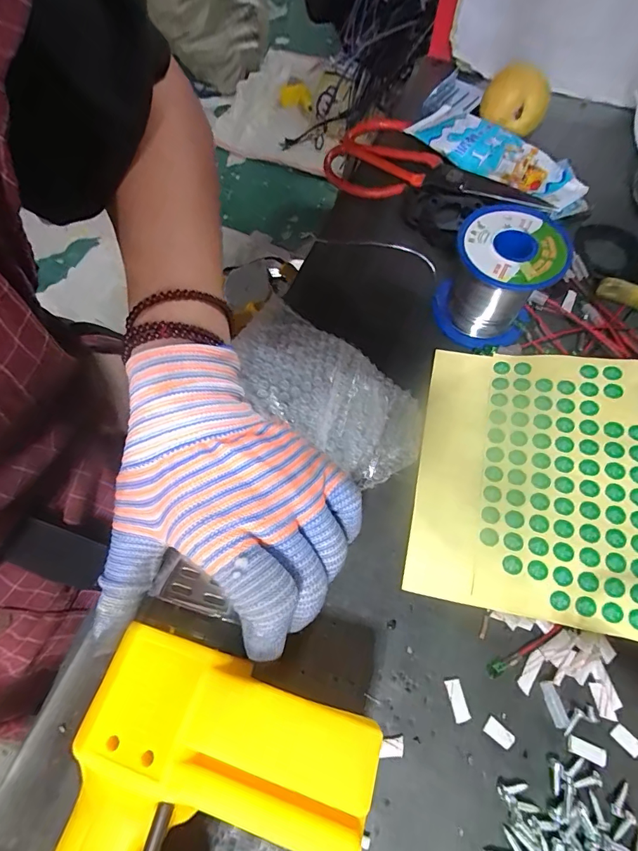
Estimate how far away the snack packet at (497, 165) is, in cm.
34.8
